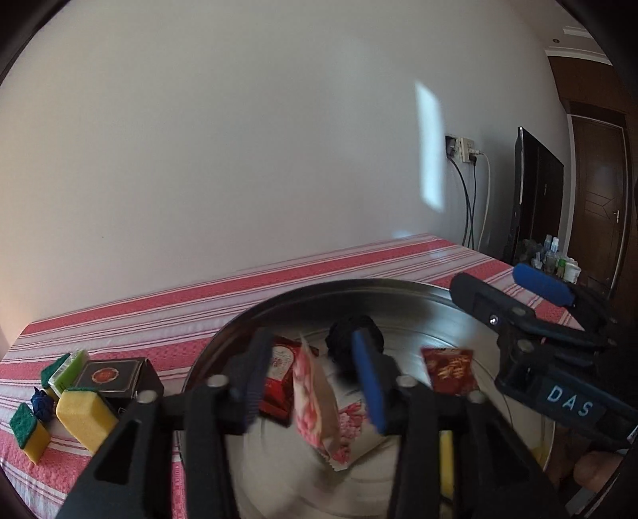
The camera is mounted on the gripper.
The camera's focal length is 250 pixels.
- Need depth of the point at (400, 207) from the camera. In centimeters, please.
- Maybe 60.1 cm.
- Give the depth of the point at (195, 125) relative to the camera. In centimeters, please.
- Roughly 35.3 cm from the viewpoint.
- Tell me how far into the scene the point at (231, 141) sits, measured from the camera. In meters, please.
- About 0.393 m.
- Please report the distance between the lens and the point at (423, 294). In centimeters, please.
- It's 23.4 cm away.
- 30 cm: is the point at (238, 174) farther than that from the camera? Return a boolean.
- true
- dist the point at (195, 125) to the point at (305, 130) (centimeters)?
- Roughly 21.8 cm in a straight line.
